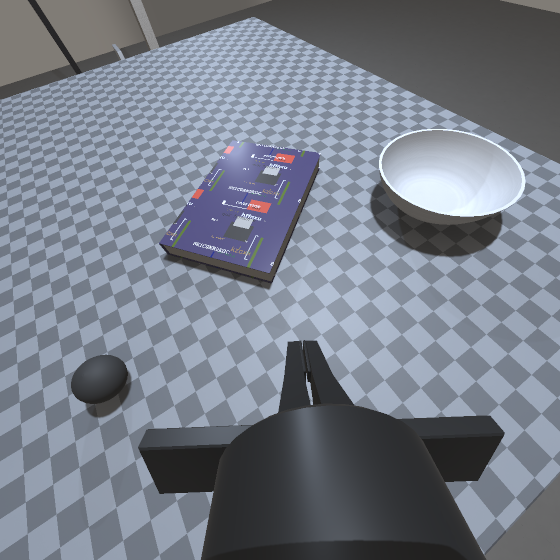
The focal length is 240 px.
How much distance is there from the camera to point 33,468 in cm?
20.1

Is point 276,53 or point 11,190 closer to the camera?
point 11,190

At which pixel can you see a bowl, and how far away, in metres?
[449,176], 0.313 metres

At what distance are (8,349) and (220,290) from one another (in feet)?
0.746

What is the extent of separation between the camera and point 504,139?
352mm

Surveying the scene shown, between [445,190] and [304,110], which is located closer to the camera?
[445,190]

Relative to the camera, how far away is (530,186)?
1.002 ft

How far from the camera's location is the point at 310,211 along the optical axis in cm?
31.4

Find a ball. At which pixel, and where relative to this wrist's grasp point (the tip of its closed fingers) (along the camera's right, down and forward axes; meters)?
(99, 379), offset (-0.157, 0.049, 0.078)

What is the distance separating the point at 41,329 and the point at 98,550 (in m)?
0.209

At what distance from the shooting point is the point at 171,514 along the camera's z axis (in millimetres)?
180

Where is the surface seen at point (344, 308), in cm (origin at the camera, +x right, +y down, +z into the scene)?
(6.6, 2.9, 24.7)

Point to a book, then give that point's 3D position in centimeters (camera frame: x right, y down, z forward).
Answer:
(245, 210), at (-4.2, -8.4, 29.3)

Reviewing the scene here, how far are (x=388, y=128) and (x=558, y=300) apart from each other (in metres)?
0.317

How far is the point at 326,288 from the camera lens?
259 mm

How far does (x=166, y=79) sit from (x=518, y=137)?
2353mm

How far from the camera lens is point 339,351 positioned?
0.227 metres

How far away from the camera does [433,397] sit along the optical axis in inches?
7.99

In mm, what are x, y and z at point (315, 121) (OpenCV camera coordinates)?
(60, -269, 412)

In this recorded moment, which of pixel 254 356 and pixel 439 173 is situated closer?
pixel 254 356
